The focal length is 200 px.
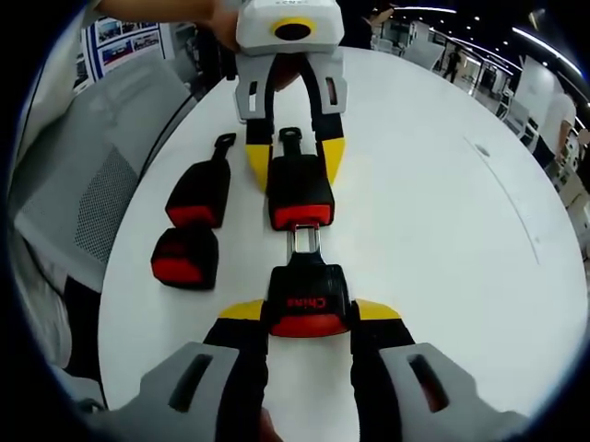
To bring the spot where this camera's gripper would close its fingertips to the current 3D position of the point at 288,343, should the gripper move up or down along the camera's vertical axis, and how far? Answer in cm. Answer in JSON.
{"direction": "down", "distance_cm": 2.5}

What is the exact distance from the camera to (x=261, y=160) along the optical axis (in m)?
0.161

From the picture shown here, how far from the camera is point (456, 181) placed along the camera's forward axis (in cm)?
22.3

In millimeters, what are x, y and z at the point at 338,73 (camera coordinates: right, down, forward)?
(33, -127, 131)

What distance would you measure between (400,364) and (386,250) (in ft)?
0.396

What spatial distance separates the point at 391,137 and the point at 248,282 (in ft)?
0.926

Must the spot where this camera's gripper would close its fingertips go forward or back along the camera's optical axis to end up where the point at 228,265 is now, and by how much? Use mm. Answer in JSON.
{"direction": "forward", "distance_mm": 25}

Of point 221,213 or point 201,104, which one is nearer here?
point 221,213

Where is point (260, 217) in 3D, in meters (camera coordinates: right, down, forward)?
(-0.037, -0.003, 0.178)

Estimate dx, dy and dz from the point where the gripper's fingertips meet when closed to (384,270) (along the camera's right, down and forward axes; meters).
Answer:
(0.066, -0.020, 0.024)

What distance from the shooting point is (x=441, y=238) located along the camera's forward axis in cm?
16.7

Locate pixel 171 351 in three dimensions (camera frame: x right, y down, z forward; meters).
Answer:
(-0.103, 0.104, 0.103)

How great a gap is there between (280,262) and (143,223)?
170 mm

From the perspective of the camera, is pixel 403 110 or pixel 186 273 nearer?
pixel 186 273

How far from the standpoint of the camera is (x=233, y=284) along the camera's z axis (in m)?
0.142

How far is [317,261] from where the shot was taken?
5.39 inches

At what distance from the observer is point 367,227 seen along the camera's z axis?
17.3 cm

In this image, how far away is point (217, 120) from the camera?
0.300 metres

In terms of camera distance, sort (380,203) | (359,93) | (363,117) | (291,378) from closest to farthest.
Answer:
(291,378)
(380,203)
(363,117)
(359,93)

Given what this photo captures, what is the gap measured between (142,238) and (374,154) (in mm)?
305

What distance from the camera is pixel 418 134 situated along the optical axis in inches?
10.60

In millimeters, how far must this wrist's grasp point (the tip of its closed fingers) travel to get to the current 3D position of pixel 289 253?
49

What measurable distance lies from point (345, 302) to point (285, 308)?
0.122ft

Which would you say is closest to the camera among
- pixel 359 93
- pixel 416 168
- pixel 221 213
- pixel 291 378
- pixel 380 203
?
pixel 291 378

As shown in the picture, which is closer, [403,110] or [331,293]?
[331,293]

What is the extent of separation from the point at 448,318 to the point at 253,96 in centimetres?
25.4

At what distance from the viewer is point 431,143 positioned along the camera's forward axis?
0.856 ft
